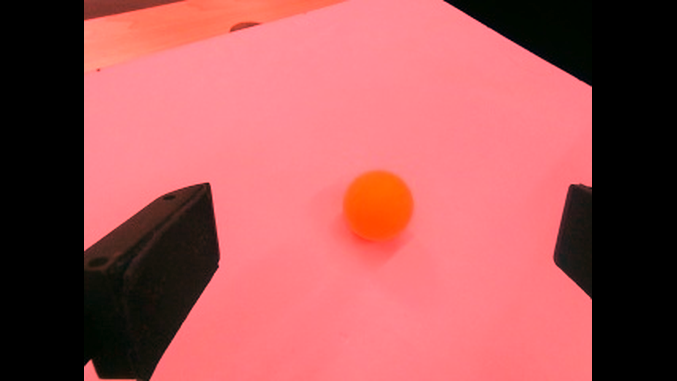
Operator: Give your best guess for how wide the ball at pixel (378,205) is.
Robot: 3.9 cm.
